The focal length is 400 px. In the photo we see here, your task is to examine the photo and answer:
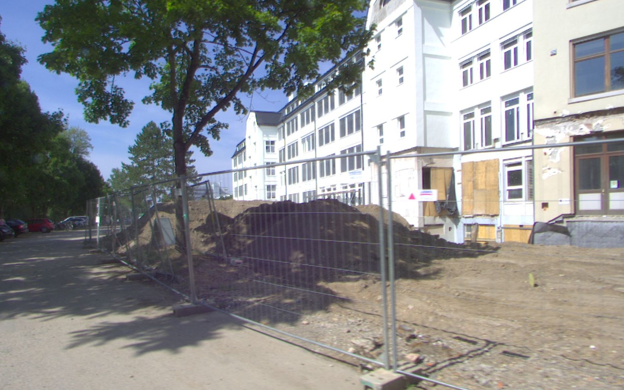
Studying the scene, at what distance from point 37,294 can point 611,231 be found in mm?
21297

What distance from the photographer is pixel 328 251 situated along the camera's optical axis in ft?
37.2

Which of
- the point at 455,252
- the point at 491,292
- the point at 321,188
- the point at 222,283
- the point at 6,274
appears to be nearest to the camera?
the point at 491,292

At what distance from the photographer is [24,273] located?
946 cm

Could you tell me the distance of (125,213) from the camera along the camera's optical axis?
993 cm

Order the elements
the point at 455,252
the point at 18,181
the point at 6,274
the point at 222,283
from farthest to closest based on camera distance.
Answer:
the point at 18,181, the point at 455,252, the point at 6,274, the point at 222,283

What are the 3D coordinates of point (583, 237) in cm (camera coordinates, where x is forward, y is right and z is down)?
(1880, 1223, 189)

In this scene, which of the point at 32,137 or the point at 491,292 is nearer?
the point at 491,292

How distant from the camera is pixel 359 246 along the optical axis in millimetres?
11695

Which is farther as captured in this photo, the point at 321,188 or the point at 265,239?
the point at 321,188

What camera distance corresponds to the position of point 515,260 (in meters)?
11.5

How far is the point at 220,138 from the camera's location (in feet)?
51.2

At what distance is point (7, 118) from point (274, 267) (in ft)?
46.8

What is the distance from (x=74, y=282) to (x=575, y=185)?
20.7 m

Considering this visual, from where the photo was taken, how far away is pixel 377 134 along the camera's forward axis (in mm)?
36541

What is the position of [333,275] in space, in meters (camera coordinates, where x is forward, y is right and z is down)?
(9.13, 0.49, 1.79)

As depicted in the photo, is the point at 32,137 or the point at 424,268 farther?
the point at 32,137

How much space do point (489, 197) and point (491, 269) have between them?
21.1m

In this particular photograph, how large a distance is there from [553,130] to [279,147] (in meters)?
56.1

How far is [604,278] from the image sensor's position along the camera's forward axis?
878 centimetres

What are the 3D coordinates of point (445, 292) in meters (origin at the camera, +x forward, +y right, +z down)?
(7.49, 2.47, 1.74)

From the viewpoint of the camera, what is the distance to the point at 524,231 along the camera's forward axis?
1061 inches

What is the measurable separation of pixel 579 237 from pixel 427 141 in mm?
14488
